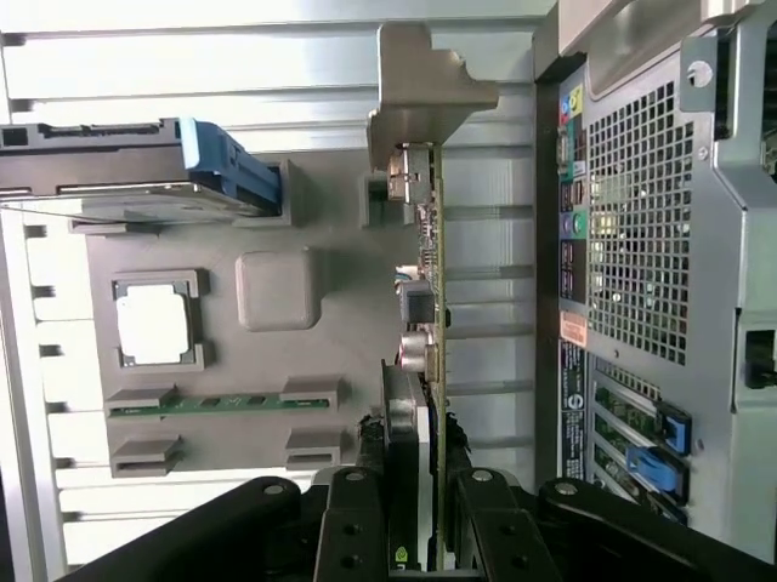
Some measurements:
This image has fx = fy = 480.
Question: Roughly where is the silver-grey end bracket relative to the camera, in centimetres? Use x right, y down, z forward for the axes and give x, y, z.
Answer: 0.8, -4.5, 10.8

